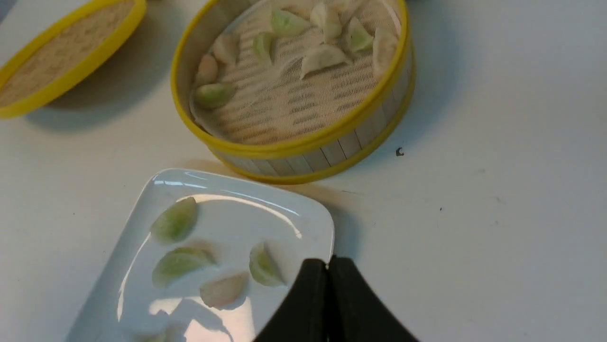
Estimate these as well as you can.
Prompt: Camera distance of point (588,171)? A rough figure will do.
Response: Approximately 37 cm

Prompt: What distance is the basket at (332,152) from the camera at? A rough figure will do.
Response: Approximately 42 cm

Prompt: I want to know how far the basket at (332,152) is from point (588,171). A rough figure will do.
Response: Approximately 22 cm

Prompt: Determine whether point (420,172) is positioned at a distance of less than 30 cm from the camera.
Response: No

